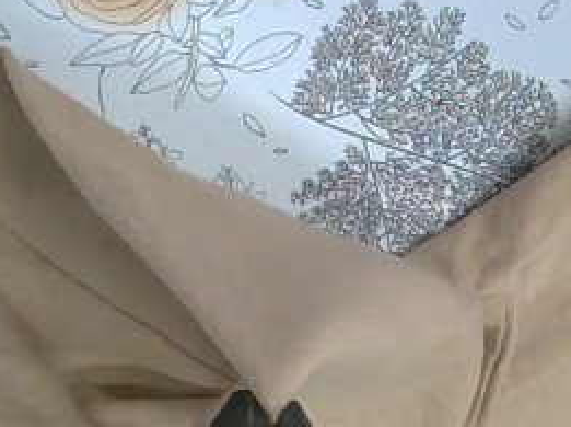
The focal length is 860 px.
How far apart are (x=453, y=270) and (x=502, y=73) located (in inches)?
2.48

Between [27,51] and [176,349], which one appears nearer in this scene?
[27,51]

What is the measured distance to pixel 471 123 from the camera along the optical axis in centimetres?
27.4

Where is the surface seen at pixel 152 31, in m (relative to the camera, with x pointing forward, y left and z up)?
(0.233, 0.035, 0.047)

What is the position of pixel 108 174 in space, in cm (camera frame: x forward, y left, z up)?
(20.7, 4.2, 0.9)

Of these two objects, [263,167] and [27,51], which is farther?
[263,167]

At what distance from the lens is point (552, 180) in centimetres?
28.0

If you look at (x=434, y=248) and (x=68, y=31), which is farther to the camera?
(x=434, y=248)

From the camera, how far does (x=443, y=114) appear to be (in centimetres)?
26.9

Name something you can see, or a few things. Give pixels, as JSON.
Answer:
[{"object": "tan t-shirt", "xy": [250, 305]}]

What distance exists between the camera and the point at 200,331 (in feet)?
0.801

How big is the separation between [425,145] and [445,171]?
0.46 inches

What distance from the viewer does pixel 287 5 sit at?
24.4cm

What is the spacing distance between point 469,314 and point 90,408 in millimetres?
115

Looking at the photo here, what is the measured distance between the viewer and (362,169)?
26.5cm

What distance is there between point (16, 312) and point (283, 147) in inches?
3.50

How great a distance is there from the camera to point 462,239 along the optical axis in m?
0.279

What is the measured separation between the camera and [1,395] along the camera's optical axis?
22.8cm
